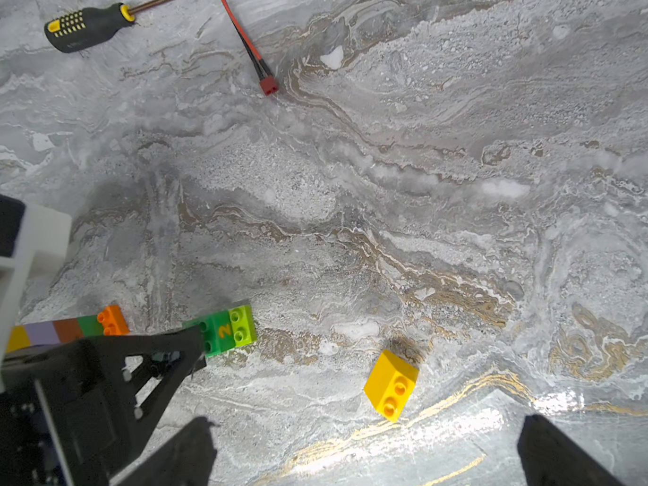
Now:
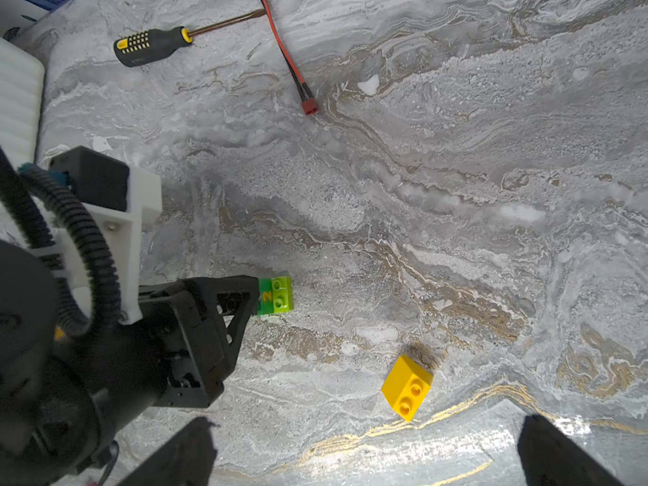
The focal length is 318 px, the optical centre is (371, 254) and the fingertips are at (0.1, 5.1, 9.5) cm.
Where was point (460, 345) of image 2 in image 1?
[446, 336]
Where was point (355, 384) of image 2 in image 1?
[337, 385]
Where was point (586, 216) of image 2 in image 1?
[573, 187]
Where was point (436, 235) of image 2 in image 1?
[414, 219]
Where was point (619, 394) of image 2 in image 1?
[615, 376]
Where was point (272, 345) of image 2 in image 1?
[245, 349]
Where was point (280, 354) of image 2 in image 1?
[254, 359]
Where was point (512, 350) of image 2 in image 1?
[500, 337]
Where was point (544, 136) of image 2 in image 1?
[524, 103]
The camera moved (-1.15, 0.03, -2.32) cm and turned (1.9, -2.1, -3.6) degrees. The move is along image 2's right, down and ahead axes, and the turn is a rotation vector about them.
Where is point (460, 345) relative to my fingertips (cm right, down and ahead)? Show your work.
Match in image 1: (446, 336)
Lens distortion: small
Without the rotation = (446, 336) rotated by (-1.9, 2.1, 3.6) degrees = (453, 353)
Disparity in y = 353 - 345 = 8 px, too small to triangulate
Estimated depth: about 26.6 cm
Right of the camera: about 7.5 cm
Down from the camera: about 7.1 cm
Offset = (right, down, depth) - fingertips = (7.5, 7.1, 26.6) - (0.1, 5.1, 9.5) = (7.4, 2.0, 17.1) cm
Between the fingers? no
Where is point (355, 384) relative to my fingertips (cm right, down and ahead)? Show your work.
Match in image 1: (337, 385)
Lens distortion: small
Without the rotation = (337, 385) rotated by (-1.9, 2.1, 3.6) degrees = (340, 395)
Disparity in x = 340 - 355 = -15 px
Pixels from centre = 340 - 371 = -31 px
Depth = (focal length * move right - pixels from centre * move ahead) / disparity = (318 * (-1.15) - (-31) * (-2.32)) / (-15) = (-365.7 - 71.92) / (-15) = -437.62 / (-15) = 29.2 cm
Right of the camera: about -1.4 cm
Down from the camera: about 11.1 cm
Offset = (right, down, depth) - fingertips = (-1.4, 11.1, 29.2) - (0.1, 5.1, 9.5) = (-1.5, 6.0, 19.7) cm
Between the fingers? no
